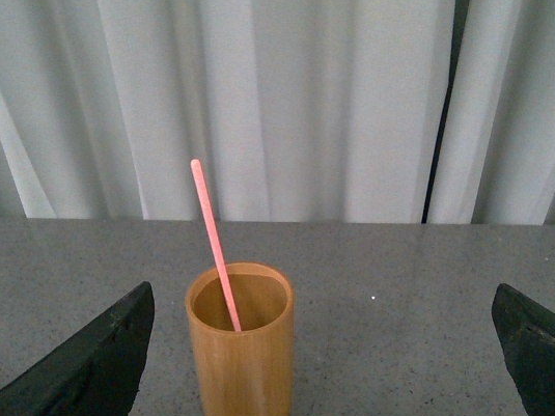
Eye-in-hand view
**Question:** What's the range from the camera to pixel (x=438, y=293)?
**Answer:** approx. 19.5 in

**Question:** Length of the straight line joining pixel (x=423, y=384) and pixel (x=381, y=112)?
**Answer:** approx. 12.9 in

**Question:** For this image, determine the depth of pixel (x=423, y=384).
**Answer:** approx. 15.2 in

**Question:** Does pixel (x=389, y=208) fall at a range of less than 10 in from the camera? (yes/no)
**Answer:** no

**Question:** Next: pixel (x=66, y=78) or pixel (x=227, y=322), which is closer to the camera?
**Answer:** pixel (x=227, y=322)

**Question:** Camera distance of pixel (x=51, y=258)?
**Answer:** approx. 22.3 in

